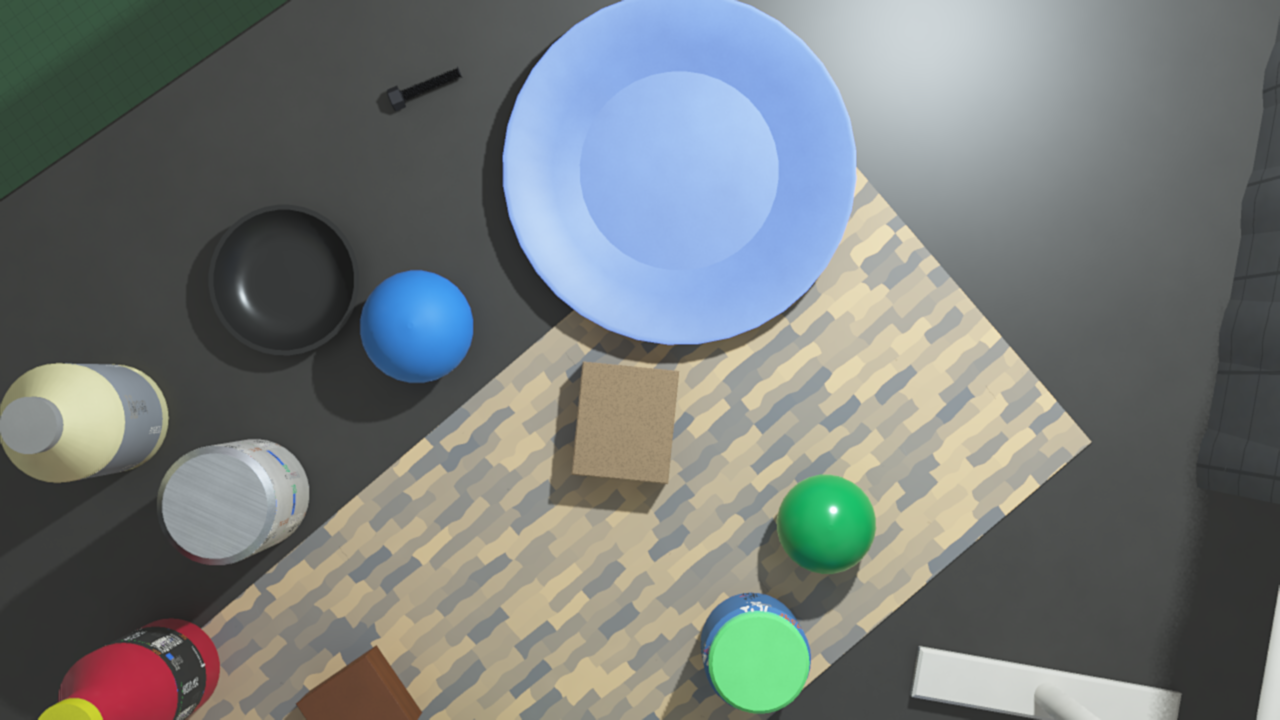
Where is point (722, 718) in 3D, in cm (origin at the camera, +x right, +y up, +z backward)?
(5.0, -21.8, -125.8)

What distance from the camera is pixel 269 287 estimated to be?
4.129ft

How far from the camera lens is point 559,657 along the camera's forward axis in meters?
1.258

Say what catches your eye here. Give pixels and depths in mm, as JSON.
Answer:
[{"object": "can", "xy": [232, 500], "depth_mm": 1140}, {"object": "jar", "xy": [755, 653], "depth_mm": 1164}]

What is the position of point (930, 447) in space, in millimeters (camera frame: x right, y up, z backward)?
(177, -53, -1259)

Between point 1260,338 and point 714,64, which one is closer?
point 1260,338

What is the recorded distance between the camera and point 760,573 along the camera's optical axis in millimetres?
1259

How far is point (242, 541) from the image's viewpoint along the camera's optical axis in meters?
1.139

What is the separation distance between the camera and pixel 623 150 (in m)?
1.256

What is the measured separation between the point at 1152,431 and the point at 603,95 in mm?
392

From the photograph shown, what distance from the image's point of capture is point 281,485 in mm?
1169

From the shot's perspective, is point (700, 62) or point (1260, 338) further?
point (700, 62)

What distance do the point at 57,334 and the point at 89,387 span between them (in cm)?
14.6

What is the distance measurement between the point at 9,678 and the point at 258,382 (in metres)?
0.235

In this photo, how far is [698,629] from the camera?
4.129 feet

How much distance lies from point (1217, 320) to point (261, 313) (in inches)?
22.90

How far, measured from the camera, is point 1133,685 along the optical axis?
1.250 m
